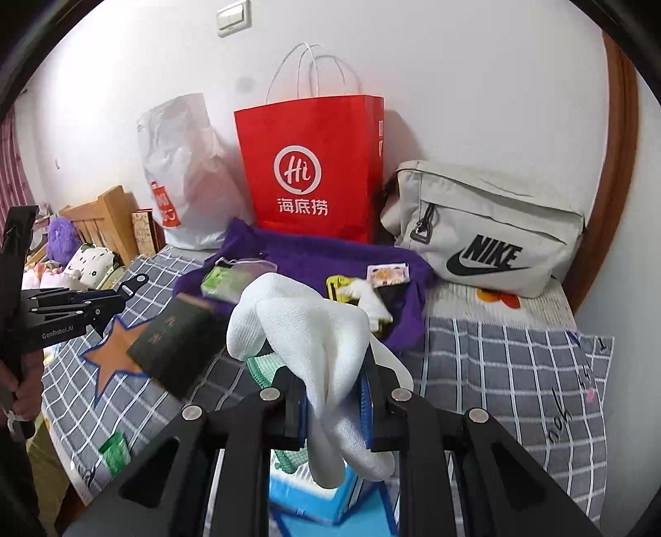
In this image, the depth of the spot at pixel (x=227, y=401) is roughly 24.9 centimetres.
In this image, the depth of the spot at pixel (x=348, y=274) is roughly 40.3 centimetres.
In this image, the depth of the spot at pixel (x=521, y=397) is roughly 22.2 centimetres.
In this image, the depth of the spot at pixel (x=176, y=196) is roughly 37.9 centimetres.
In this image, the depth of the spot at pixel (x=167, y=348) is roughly 23.5 centimetres.
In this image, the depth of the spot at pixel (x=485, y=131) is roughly 33.7 centimetres.
